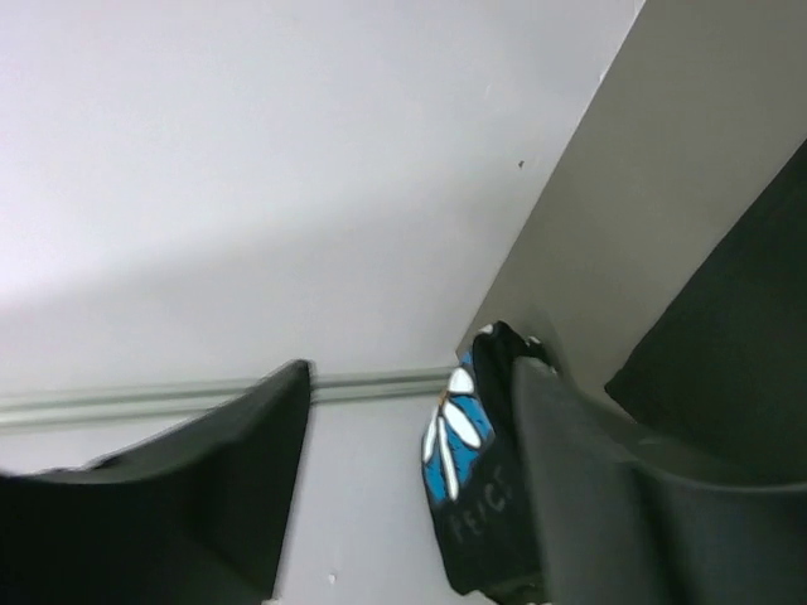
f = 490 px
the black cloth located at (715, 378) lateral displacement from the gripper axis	Right 19.5 cm.
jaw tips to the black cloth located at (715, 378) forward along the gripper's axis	8.6 cm.
